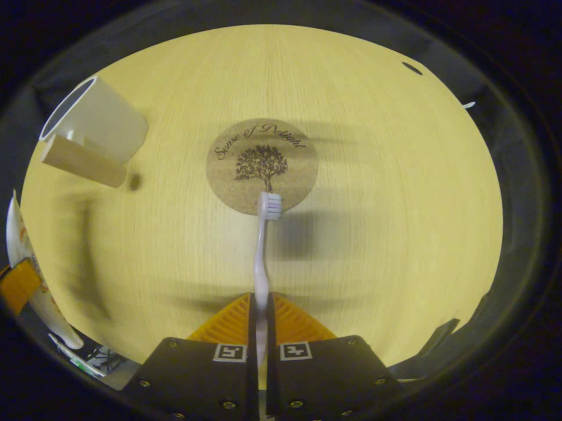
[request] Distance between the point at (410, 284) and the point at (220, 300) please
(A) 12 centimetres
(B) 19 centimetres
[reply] B
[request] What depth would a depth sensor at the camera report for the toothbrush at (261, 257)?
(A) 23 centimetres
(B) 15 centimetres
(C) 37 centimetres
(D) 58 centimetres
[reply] B
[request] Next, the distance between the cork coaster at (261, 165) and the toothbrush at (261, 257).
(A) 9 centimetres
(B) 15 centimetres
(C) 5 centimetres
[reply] A
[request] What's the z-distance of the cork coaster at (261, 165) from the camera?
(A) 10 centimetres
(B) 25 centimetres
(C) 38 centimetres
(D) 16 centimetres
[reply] D
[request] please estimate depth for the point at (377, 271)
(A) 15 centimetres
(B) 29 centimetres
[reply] A
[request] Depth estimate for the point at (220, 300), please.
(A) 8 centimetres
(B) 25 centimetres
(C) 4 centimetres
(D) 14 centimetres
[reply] D
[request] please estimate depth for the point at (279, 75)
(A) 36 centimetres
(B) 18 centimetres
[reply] B
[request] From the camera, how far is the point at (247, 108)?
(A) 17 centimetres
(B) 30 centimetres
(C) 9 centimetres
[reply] A
